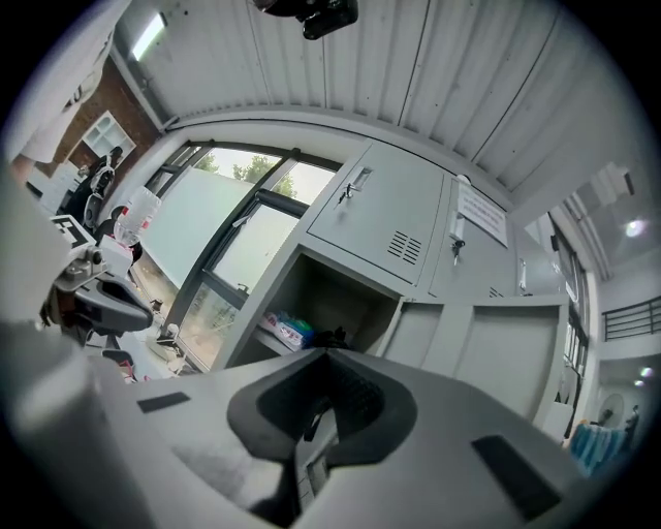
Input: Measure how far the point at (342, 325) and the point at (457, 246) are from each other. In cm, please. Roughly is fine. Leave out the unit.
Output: 51
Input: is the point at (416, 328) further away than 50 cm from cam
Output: No.
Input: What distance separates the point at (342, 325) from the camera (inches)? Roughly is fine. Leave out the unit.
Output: 25
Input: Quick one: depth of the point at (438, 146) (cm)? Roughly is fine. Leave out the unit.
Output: 99
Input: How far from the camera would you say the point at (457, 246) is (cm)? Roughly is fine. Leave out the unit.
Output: 30
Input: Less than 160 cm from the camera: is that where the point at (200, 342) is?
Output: Yes.
